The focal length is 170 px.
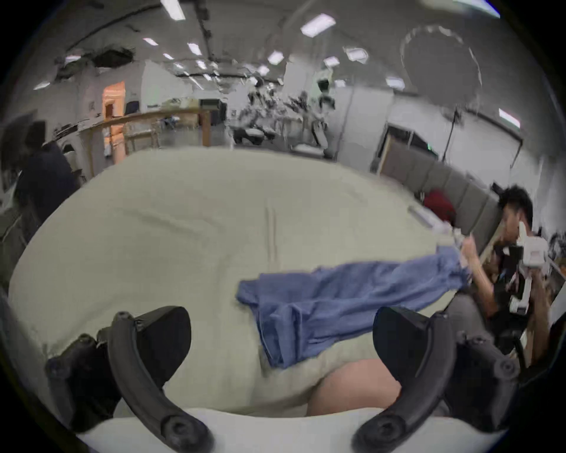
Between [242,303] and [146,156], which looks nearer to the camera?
[242,303]

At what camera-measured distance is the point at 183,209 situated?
1.239 feet

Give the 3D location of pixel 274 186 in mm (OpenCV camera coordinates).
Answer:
(-32, -149, 607)

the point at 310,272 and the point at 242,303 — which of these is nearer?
the point at 242,303

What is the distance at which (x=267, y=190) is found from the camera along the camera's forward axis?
0.563 metres

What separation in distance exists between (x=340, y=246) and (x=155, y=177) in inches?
26.64

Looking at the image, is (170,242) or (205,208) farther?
(205,208)

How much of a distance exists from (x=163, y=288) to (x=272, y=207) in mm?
348

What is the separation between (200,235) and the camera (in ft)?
1.050

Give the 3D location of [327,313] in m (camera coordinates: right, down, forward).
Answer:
(0.068, 0.133, 0.228)

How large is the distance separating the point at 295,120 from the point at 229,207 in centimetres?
394.1

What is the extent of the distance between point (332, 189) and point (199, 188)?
0.557 m

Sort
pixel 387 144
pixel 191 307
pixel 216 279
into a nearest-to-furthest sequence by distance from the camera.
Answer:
pixel 191 307 < pixel 216 279 < pixel 387 144

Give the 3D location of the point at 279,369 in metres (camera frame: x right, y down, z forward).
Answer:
(-0.005, 0.178, 0.159)

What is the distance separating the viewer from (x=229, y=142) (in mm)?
3678

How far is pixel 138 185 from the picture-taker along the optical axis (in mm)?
434

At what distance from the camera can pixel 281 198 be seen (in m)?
0.537

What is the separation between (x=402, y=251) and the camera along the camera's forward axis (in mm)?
442

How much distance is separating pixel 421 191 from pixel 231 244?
1323 mm

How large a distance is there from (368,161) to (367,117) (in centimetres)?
87.6

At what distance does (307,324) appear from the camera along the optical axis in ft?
0.699

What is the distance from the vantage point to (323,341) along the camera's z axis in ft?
0.652

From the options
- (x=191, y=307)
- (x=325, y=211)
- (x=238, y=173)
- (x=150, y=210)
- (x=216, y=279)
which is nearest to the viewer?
(x=191, y=307)
